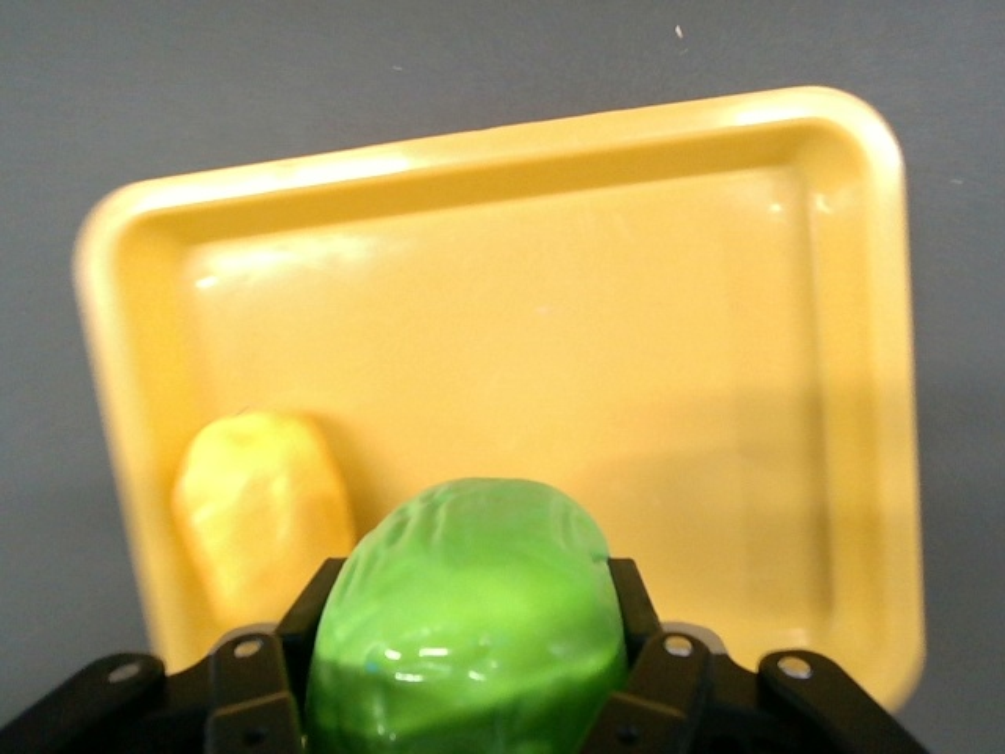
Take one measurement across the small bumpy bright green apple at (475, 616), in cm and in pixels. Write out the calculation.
True size ≈ 6.0 cm
Edges: (322, 616), (621, 616)
Size in the image = 621 - 322 = 299 px
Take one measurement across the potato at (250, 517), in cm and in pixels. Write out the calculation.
True size ≈ 7.3 cm
Edges: (185, 543), (344, 481)
Size in the image = √((344 - 185)² + (543 - 481)²) = 171 px
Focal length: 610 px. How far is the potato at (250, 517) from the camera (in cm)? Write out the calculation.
Depth = focal length × true size / size in the image = 610 × 7.3 / 171 = 26.0 cm
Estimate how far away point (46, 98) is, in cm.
28.1
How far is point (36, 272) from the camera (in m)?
0.292
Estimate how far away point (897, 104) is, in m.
0.262
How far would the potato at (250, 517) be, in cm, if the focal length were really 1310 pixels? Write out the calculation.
Depth = focal length × true size / size in the image = 1310 × 7.3 / 171 = 55.9 cm
